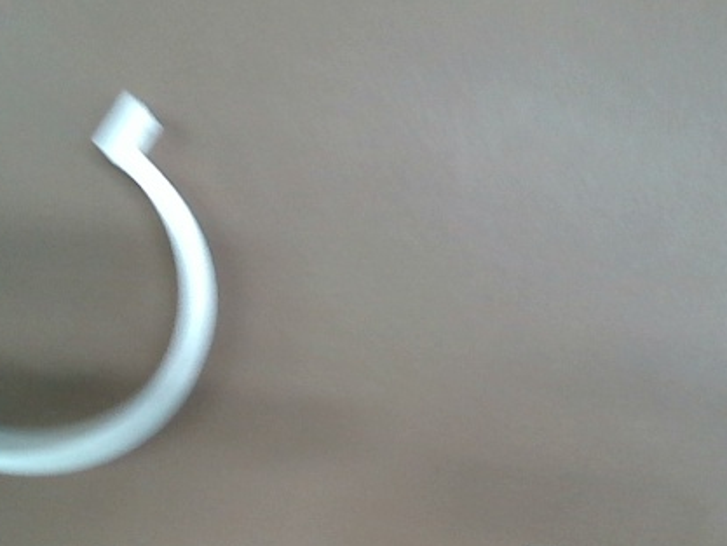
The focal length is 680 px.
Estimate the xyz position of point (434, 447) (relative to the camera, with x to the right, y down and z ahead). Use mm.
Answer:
(37, 91, 346)

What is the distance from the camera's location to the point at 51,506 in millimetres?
325

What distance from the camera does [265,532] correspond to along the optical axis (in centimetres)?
34.0

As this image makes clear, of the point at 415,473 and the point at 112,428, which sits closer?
the point at 112,428

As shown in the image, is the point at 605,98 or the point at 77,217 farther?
the point at 605,98

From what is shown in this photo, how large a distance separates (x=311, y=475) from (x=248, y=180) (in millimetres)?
150

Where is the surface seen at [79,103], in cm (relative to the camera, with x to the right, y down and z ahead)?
(-12.5, -7.4, 30.2)

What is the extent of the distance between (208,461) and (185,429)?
20 millimetres

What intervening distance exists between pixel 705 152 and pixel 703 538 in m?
0.215

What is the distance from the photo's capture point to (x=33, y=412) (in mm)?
317

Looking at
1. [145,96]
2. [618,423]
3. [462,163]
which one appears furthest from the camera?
[618,423]

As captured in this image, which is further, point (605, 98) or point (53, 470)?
point (605, 98)

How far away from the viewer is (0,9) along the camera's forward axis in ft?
0.962

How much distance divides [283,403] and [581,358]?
6.12 inches

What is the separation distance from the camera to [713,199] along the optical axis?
1.135ft

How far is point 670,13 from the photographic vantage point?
330mm

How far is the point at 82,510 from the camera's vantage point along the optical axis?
12.86 inches

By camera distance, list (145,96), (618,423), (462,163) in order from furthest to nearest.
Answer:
1. (618,423)
2. (462,163)
3. (145,96)

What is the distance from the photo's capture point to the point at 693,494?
36.9 cm

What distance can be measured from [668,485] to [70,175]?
34.7 cm

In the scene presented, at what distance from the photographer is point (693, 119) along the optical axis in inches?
13.33

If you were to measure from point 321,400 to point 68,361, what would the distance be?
0.121 meters

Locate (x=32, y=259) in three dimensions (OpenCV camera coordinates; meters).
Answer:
(-0.151, -0.006, 0.308)
